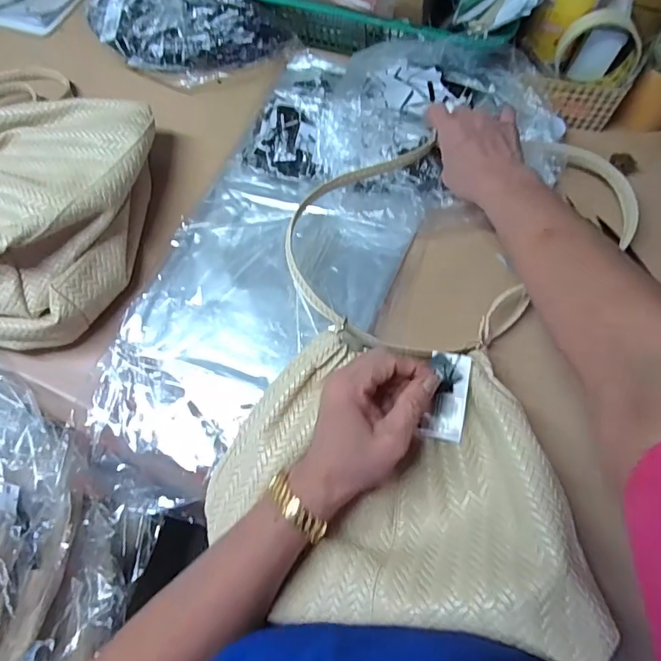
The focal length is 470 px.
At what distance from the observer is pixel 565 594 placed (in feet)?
1.03

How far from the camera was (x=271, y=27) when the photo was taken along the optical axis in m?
0.59

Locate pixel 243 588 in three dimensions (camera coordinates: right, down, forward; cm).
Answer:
(-6.0, 17.4, 33.1)

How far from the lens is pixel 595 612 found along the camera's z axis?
321mm

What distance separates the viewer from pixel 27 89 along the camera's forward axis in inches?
23.14

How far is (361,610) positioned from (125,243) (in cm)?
39.3

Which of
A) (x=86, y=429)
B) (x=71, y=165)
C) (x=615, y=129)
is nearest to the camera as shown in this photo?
(x=86, y=429)

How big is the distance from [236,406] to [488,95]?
47.1 cm

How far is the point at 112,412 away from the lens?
1.452ft

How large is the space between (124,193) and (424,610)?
0.44 meters

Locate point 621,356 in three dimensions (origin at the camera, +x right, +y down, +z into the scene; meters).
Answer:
(0.169, 0.014, 0.285)

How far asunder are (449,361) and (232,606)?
9.55 inches

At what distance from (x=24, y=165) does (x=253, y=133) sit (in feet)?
0.85

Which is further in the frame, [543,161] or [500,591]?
[543,161]

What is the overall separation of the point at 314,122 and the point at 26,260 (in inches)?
13.21

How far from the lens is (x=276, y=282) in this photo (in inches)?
19.49

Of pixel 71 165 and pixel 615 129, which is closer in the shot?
pixel 71 165

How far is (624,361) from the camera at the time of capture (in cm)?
28.3

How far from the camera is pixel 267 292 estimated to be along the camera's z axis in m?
0.49

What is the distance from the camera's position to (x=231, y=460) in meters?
0.42

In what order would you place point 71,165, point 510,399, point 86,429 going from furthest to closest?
point 71,165 → point 86,429 → point 510,399

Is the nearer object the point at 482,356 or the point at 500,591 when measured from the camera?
the point at 500,591

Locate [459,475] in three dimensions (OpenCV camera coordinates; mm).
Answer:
(102, 114, 391)
